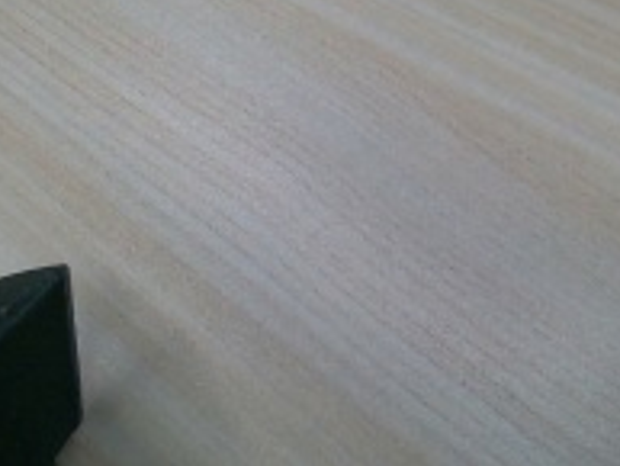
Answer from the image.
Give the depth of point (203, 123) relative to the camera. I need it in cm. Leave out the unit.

12.3

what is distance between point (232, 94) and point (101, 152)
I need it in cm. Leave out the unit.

2.5

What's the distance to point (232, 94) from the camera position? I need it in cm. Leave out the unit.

12.6

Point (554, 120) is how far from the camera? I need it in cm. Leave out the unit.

12.1

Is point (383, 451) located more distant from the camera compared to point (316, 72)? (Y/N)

N

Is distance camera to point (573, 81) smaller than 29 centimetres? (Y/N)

Y

